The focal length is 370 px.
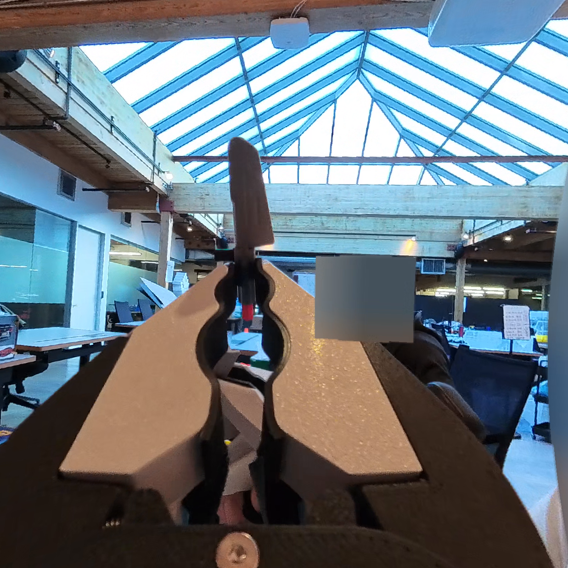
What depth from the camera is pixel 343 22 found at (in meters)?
2.44

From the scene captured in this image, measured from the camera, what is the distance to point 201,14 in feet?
7.71

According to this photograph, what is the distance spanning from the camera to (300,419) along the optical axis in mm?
73

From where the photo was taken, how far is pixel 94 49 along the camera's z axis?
14.664ft

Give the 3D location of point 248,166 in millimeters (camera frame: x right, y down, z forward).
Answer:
(-14, -40, 131)

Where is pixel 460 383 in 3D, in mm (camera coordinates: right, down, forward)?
(654, 388, 1466)

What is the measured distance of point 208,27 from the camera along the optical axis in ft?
8.03

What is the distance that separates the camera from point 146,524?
5.3cm

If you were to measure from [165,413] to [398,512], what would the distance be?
0.04 metres

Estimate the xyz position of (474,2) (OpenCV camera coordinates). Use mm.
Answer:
(878, -1321, 1924)

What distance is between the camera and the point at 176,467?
0.07 m

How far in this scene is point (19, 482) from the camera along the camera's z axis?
0.187 feet

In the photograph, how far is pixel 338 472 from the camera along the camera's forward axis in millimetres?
64
